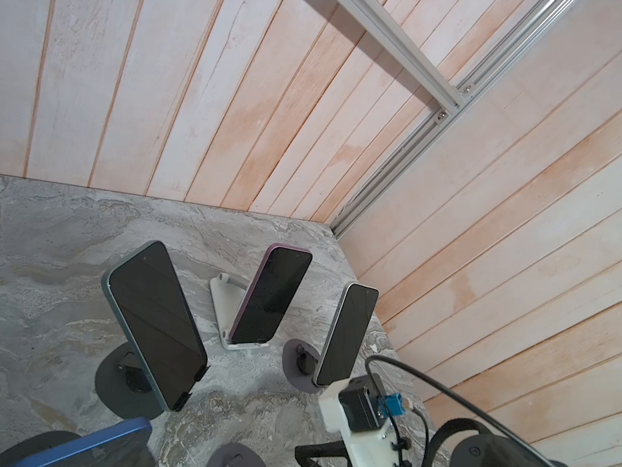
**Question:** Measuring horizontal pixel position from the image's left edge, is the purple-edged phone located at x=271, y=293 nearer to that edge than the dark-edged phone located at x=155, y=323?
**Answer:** no

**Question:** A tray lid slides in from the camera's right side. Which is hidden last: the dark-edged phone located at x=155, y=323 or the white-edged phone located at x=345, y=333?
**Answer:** the dark-edged phone

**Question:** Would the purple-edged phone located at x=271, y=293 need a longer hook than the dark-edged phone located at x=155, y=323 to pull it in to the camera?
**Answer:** yes

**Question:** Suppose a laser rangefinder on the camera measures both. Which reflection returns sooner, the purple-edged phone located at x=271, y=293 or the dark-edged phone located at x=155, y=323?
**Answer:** the dark-edged phone

